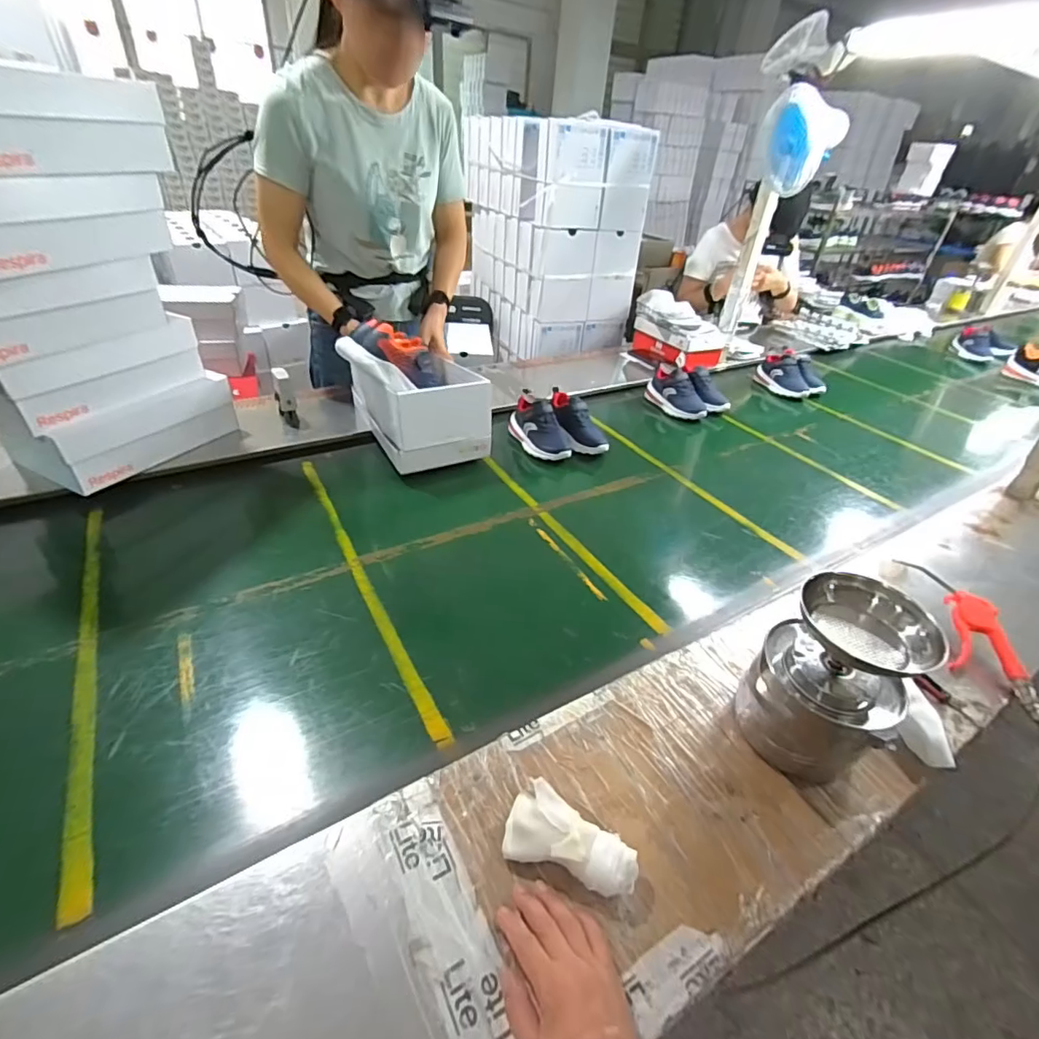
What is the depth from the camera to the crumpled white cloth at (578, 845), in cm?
48.7
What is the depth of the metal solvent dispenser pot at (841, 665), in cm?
55.1
